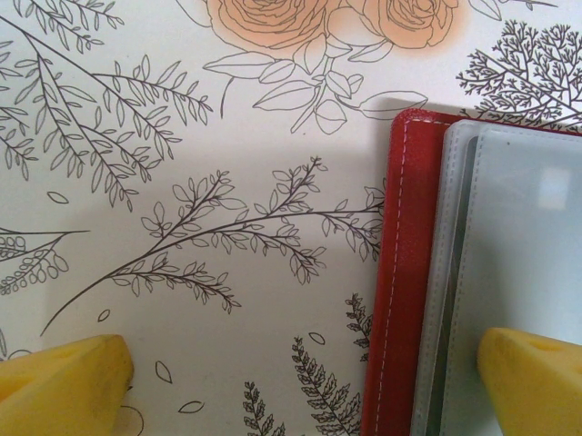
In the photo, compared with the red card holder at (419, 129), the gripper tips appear lower.
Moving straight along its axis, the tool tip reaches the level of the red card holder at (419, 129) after 2.9 cm.
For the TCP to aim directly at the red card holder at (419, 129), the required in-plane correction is 3.3 cm to the right and 5.1 cm up.
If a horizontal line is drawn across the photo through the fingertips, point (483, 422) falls below it.
